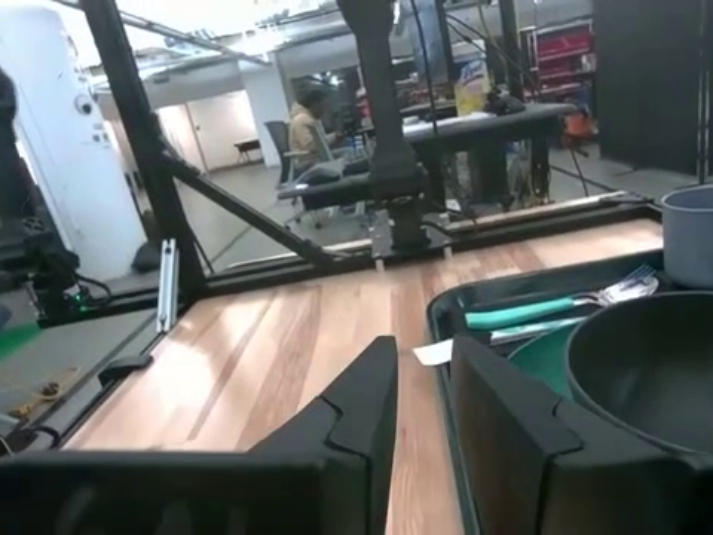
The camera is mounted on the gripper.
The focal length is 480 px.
**Question:** Tell me the horizontal and vertical moves to align the end effector with the dark bowl at (704,372). In cm, please. Answer in a sentence.
**Answer:** The horizontal and vertical correction to target the dark bowl at (704,372) is 19.8cm right and 11.1cm down.

**Question:** How far into the scene is the dark bowl at (704,372), counting from the camera? In cm, please. Answer in a sentence.
**Answer:** The distance between the camera and the dark bowl at (704,372) comes out to 30.5cm.

